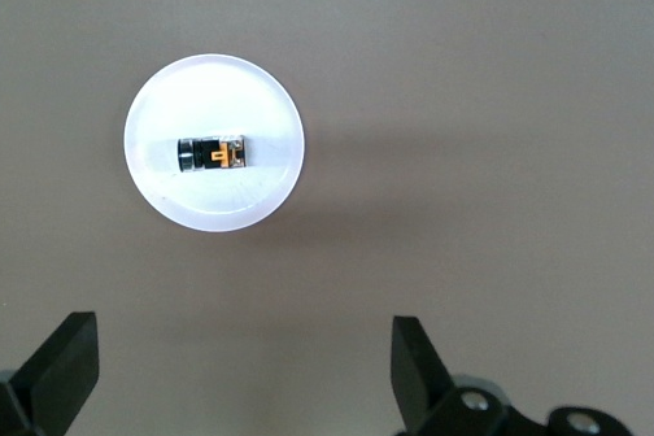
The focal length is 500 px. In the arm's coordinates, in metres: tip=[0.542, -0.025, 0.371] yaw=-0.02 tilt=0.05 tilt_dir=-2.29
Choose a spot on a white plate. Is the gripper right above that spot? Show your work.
White plate: at (203, 95)
Where the gripper would land: (278, 150)
Error right in the image ≈ -0.077 m
Error up in the image ≈ 0.058 m
Image right, in the arm's axes = (cos(yaw), sin(yaw)) = (cos(-0.02), sin(-0.02)) = (1.000, -0.020)
Image up, in the arm's axes = (-sin(yaw), cos(yaw)) = (0.020, 1.000)
Move = error right · image right + error up · image up = -0.077 · (1.000, -0.020) + 0.058 · (0.020, 1.000) = (-0.076, 0.060) m
Target = tip + move = (0.542, -0.025) + (-0.076, 0.060) = (0.466, 0.035) m
Distance to move = √((-0.076)² + 0.060²) = 0.097 m
Lined up (within 0.02 m)? 0.097 ≥ 0.02, so no
